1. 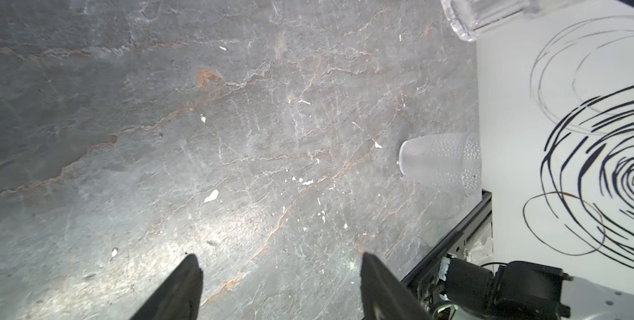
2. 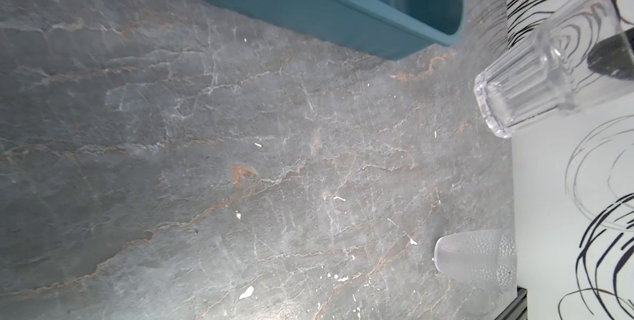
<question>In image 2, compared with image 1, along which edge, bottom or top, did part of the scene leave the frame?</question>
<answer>Bottom</answer>
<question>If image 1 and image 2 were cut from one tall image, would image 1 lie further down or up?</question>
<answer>Down</answer>
